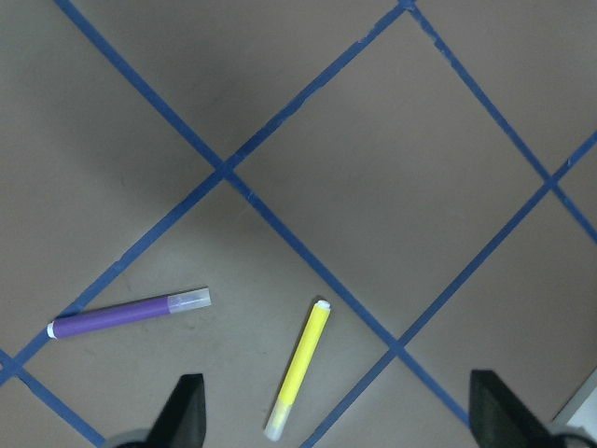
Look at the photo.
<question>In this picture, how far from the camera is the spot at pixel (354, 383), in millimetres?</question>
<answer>~416mm</answer>
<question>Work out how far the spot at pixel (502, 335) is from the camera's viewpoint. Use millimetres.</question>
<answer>~447mm</answer>
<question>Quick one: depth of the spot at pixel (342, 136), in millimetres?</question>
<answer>~409mm</answer>
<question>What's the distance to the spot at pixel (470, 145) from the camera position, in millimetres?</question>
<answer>~436mm</answer>
